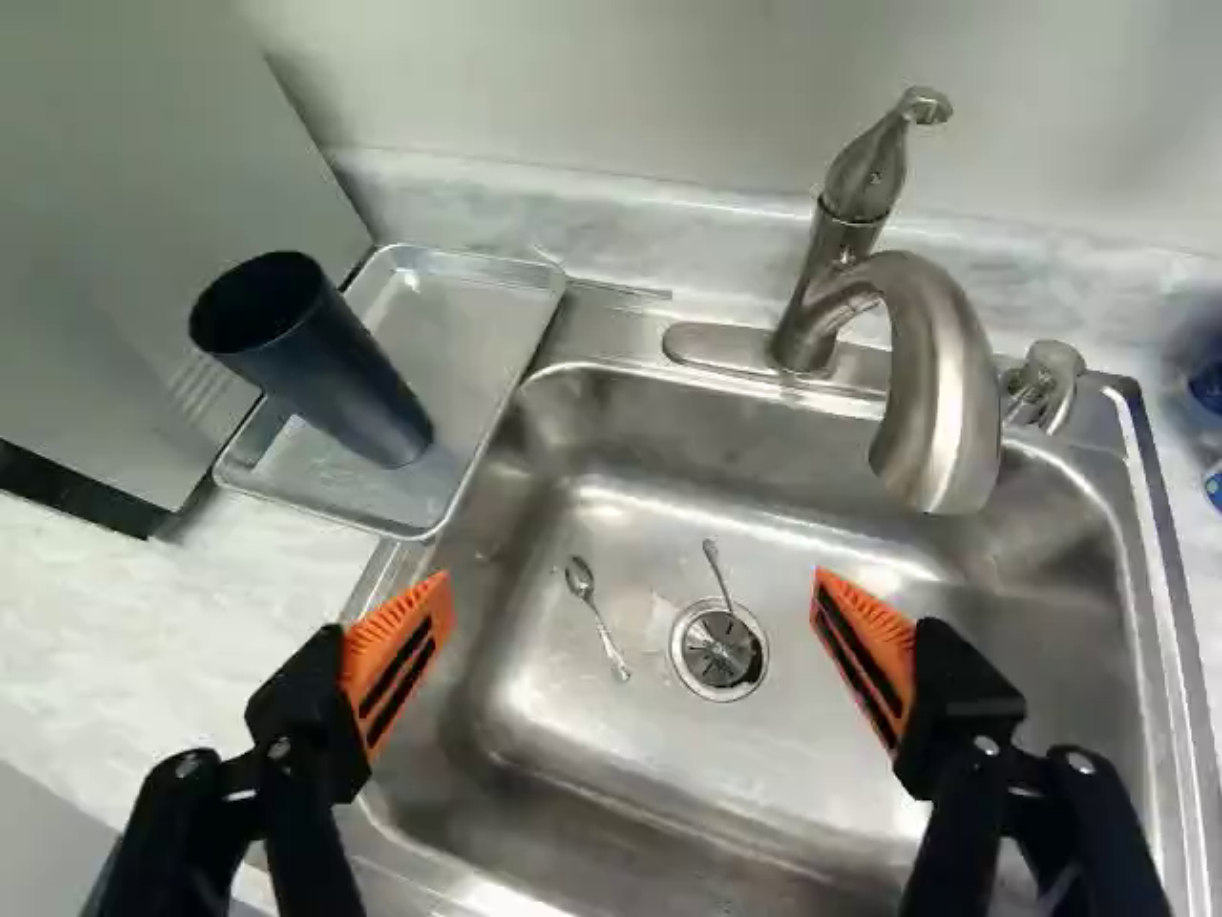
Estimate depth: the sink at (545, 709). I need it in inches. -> About 20.4 in.
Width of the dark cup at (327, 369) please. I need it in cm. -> Around 8.4 cm, I'd say.
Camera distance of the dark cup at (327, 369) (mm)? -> Estimated at 301 mm.
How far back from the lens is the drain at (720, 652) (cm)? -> 53.5 cm or so.
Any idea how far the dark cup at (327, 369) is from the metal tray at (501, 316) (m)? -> The distance is about 0.225 m.
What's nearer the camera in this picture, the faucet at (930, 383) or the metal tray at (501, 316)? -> That would be the faucet.
